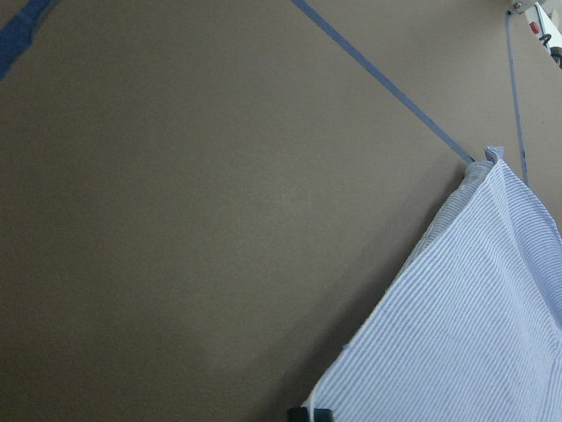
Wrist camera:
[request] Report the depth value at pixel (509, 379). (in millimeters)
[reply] That's 258 millimeters.
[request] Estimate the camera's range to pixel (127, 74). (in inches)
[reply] I'd say 6.8 inches.
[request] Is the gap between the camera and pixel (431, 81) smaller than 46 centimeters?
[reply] yes
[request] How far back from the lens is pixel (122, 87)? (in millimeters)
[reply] Roughly 169 millimeters.
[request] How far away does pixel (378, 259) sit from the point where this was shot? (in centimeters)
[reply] Its depth is about 23.5 centimeters.
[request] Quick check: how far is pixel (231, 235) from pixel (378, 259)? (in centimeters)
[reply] roughly 9.7 centimeters
